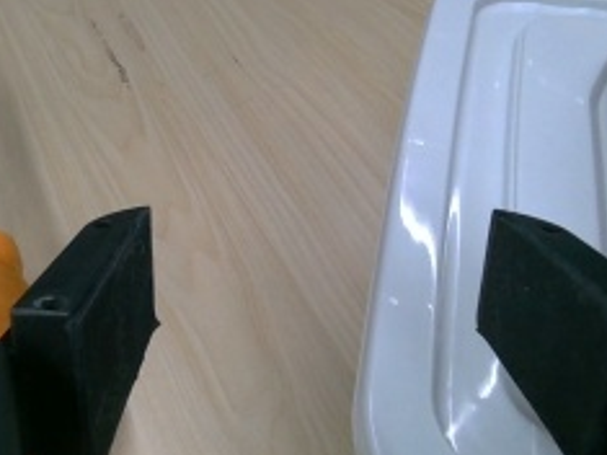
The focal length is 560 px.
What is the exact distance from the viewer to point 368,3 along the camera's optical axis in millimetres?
455

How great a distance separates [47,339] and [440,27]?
0.667 feet

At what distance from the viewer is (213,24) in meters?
0.446

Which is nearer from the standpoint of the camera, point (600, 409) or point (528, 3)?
point (600, 409)

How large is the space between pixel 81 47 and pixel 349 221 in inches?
10.55

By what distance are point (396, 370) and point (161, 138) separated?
0.275 m

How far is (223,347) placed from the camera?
291mm

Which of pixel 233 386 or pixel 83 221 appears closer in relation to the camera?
pixel 233 386

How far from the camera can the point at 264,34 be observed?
1.434 ft

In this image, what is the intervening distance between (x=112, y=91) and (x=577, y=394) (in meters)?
0.391

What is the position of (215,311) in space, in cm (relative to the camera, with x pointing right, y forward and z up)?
(-4.8, 30.2, -4.5)

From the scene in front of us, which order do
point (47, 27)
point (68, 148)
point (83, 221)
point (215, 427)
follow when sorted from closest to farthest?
point (215, 427)
point (83, 221)
point (68, 148)
point (47, 27)

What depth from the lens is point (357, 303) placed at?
30.4 centimetres

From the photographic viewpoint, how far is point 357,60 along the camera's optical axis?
0.415 m

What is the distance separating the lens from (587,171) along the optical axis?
194 millimetres

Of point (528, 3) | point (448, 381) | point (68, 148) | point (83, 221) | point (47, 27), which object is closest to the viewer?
point (448, 381)

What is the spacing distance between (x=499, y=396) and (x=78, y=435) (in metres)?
0.120

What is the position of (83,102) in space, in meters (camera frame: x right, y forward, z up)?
(-0.161, 0.397, 0.092)

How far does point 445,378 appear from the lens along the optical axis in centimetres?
15.8

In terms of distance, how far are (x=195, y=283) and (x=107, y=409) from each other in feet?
0.780

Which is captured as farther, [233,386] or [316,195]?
[316,195]

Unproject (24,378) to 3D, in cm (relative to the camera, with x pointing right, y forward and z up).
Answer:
(-3.4, 6.7, -1.9)

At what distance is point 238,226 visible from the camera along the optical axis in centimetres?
33.3
